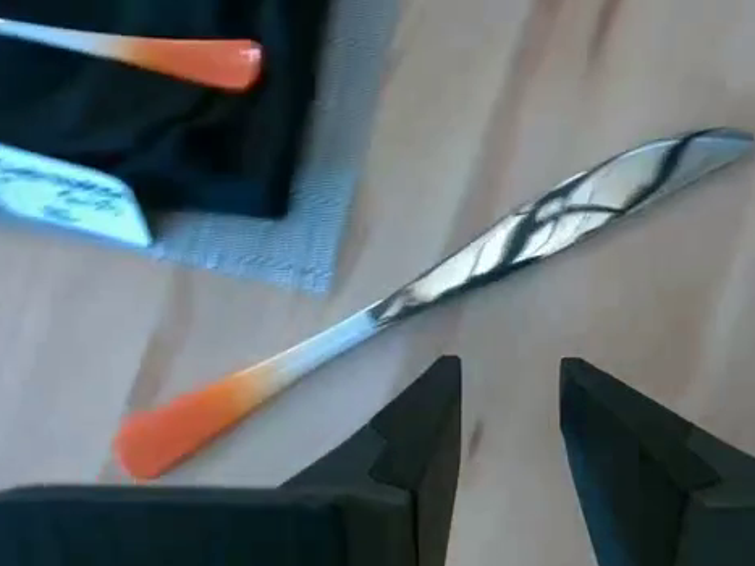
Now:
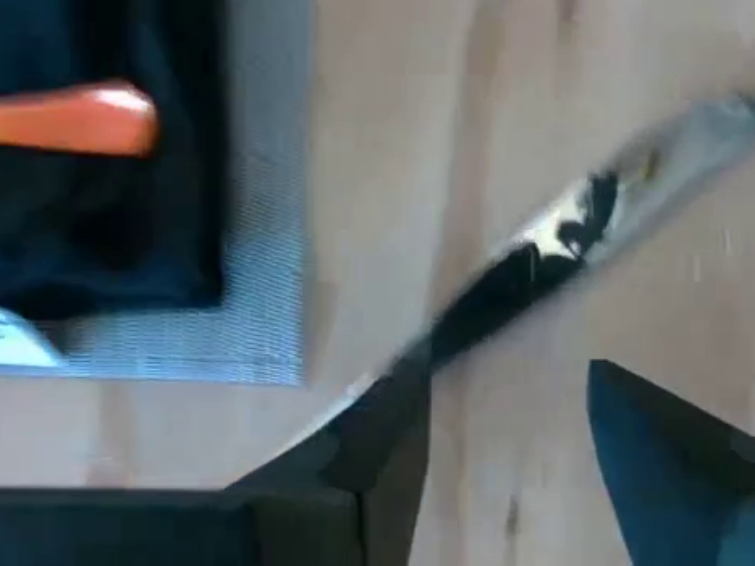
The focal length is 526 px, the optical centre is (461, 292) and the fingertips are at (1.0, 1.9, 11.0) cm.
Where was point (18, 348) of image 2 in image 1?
[123, 222]
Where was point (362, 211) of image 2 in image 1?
[405, 167]
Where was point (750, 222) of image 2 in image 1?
[716, 233]
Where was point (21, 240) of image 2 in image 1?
[155, 136]
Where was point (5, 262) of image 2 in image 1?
[138, 148]
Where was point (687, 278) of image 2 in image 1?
[653, 271]
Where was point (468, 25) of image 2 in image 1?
[517, 35]
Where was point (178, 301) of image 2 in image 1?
[249, 211]
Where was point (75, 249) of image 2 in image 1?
[185, 152]
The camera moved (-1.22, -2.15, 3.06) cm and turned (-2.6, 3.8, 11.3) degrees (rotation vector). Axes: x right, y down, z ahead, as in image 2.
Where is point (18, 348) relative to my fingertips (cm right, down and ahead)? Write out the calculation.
Same point in image 1: (123, 222)
Lens distortion: small
Corrected for the turn = (123, 222) rotated by (2.6, -3.8, -11.3) degrees = (60, 269)
Parallax in y = 269 - 348 = -79 px
Pixels from centre = 269 - 292 = -23 px
Depth = (focal length × move down - pixels from centre × move ahead) / parallax = (526 × (-2.15) - (-23) × 3.06) / (-79) = (-1130.9 - (-70.38)) / (-79) = -1060.52 / (-79) = 13.4 cm
Right of the camera ≈ -11.5 cm
Down from the camera ≈ 1.4 cm
From the fingertips = (right, down, depth) - fingertips = (-11.5, 1.4, 13.4) - (1.0, 1.9, 11.0) = (-12.5, -0.5, 2.4) cm
If I closed now, would that point be between the fingertips? no
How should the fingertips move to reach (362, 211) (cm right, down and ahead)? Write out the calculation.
Same point in image 1: (405, 167)
Lens distortion: small
Corrected for the turn = (405, 167) rotated by (2.6, -3.8, -11.3) degrees = (342, 157)
Parallax in y = 157 - 211 = -54 px
Pixels from centre = 157 - 292 = -135 px
Depth = (focal length × move down - pixels from centre × move ahead) / parallax = (526 × (-2.15) - (-135) × 3.06) / (-54) = (-1130.9 - (-413.1)) / (-54) = -717.8 / (-54) = 13.3 cm
Right of the camera = (x - centre x) × depth / focal length = (362 - 461) × 13.3 / 526 = -2.5 cm
Down from the camera = (y - centre y) × depth / focal length = (211 - 292) × 13.3 / 526 = -2.0 cm
From the fingertips = (right, down, depth) - fingertips = (-2.5, -2.0, 13.3) - (1.0, 1.9, 11.0) = (-3.5, -3.9, 2.3) cm
If I closed now, would that point be between the fingertips? no
